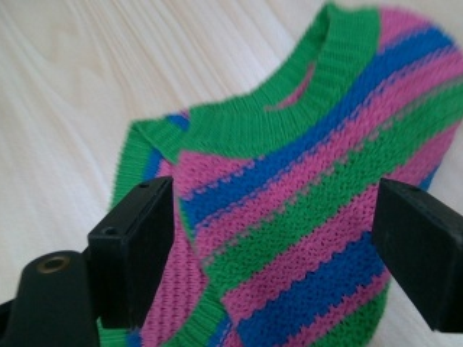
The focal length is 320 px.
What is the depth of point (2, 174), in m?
0.189
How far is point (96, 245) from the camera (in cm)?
6.4
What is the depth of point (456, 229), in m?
0.065
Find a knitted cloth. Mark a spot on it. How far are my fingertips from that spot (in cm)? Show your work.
Where the fingertips would meet: pixel (267, 191), depth ≈ 11.2 cm
Knitted cloth: pixel (278, 155), depth ≈ 15.2 cm
Forward = object depth − fingertip depth = 15.2 − 11.2 = 4.0 cm
Right of the fingertips ≈ 0.9 cm
Down from the fingertips ≈ -1.5 cm
Straight-line distance = √(forward² + right² + down²) = √(4.0² + 0.9² + (-1.5)²) = 4.4 cm
